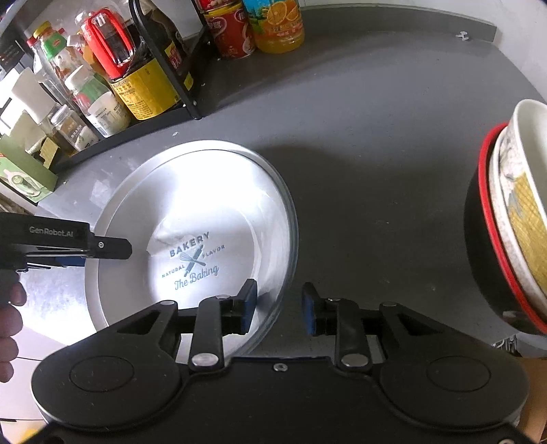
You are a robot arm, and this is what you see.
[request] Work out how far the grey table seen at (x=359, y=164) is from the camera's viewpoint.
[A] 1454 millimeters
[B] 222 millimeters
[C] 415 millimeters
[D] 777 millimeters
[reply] B
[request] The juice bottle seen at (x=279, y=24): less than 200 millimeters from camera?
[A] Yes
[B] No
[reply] B
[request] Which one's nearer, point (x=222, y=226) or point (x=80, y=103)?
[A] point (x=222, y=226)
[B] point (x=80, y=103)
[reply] A
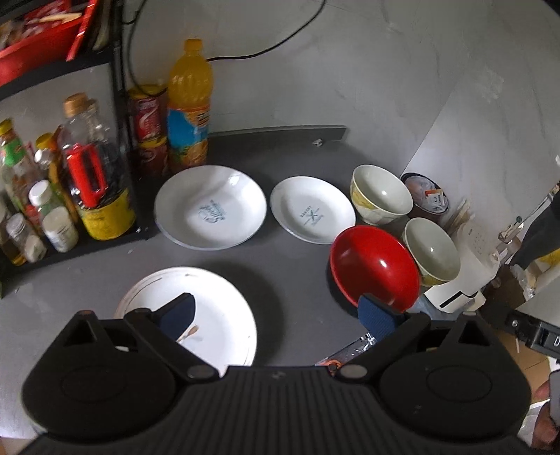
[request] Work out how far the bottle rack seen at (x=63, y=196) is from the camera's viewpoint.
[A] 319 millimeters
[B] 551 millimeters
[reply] A
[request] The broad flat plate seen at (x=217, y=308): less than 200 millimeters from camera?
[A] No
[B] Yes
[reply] A
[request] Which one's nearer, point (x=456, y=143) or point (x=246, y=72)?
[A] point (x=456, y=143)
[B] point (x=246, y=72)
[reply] B
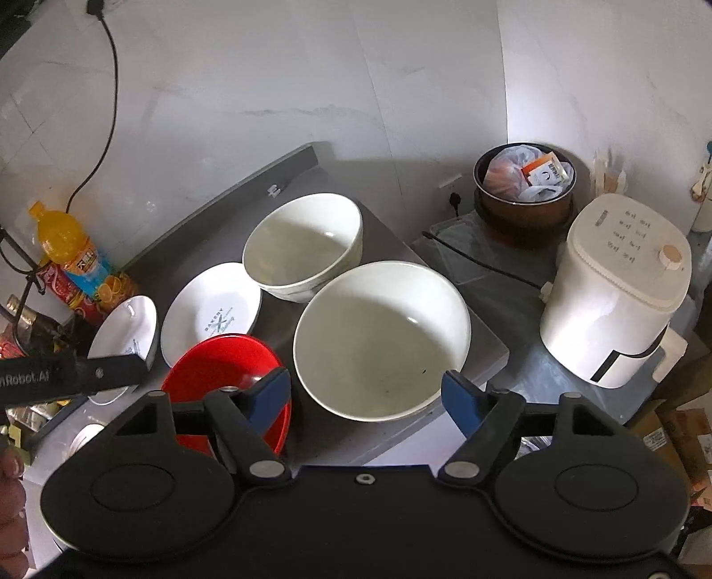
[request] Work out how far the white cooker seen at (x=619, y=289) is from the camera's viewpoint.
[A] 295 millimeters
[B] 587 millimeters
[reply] A
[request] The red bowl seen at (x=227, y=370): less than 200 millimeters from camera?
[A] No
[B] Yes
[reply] A
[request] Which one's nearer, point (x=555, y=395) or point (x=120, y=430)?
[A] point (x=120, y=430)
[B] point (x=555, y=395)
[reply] A
